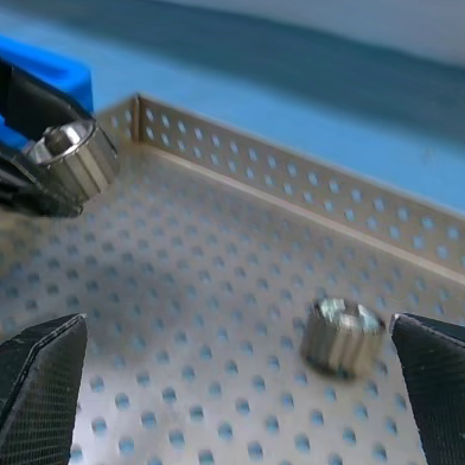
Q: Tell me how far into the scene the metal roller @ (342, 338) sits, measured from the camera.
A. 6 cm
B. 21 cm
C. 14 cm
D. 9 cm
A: B.
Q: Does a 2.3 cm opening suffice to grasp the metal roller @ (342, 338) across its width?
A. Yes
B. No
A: B.
